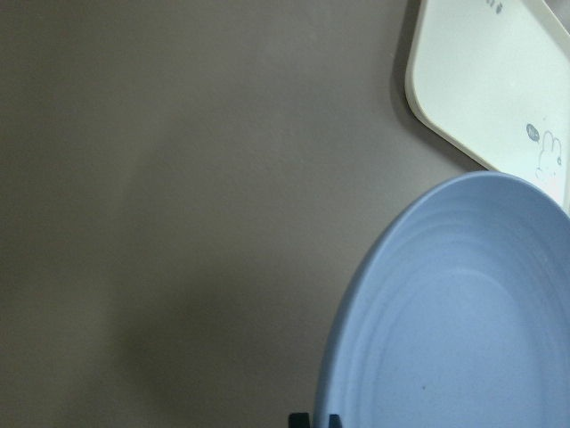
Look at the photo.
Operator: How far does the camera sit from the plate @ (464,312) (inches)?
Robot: Depth: 8.0 in.
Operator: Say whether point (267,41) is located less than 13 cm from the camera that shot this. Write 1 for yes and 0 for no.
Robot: 0
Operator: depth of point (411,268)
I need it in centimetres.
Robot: Somewhere near 18.8 cm.
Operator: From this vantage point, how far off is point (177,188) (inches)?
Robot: Point (177,188) sits about 8.5 in away.
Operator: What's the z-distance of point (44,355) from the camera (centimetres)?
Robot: Approximately 17.8 cm.
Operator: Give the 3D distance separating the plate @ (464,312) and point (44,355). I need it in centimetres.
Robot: I get 19.4 cm.
